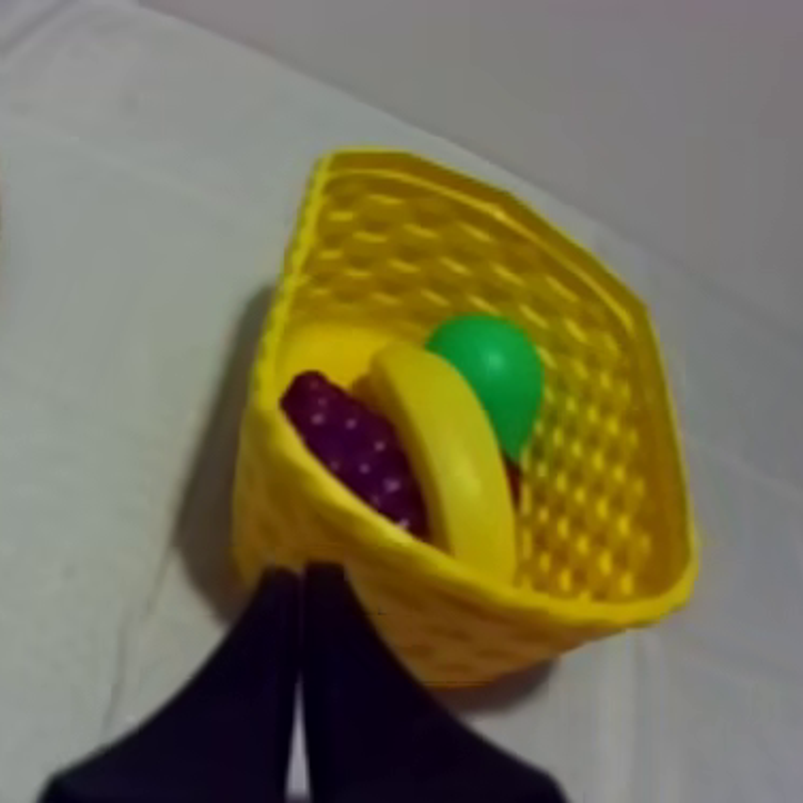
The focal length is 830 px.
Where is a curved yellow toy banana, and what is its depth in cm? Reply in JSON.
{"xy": [449, 460], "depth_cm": 32.6}
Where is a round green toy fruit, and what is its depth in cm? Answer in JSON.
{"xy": [487, 370], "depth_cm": 38.6}
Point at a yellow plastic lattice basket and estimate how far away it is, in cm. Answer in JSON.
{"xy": [564, 611], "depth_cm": 24.4}
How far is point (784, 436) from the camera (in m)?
0.589
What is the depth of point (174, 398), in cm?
37.0
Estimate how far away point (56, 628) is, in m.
0.281
